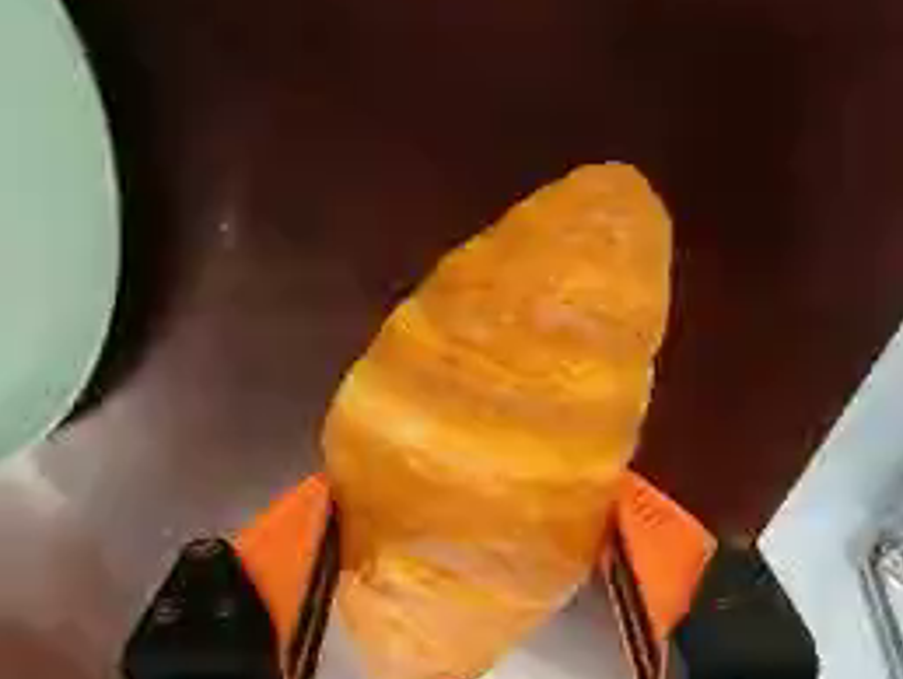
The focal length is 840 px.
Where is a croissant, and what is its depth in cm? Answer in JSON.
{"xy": [481, 435], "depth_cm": 16.2}
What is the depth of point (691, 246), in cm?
24.9
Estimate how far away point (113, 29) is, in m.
0.274
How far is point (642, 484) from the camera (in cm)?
18.0
